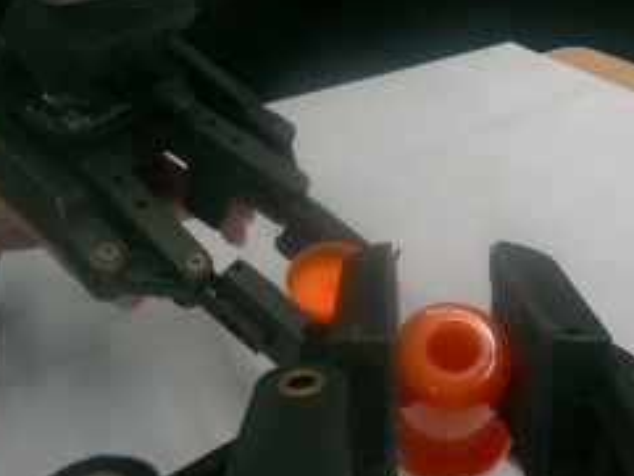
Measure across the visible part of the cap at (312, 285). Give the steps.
Real size ≈ 2.2 cm
Edge pixels: (303, 312), (327, 243)
Size in the image = √((327 − 303)² + (312 − 243)²) = 73 px
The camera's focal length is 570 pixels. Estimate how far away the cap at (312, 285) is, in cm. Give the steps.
Depth = focal length × real size ÷ size in the image = 570 × 2.2 ÷ 73 = 17.2 cm
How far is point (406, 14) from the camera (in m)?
0.805
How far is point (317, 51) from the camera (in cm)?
73.8
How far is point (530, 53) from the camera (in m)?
0.571
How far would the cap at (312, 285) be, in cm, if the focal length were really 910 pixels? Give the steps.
Depth = focal length × real size ÷ size in the image = 910 × 2.2 ÷ 73 = 27.4 cm
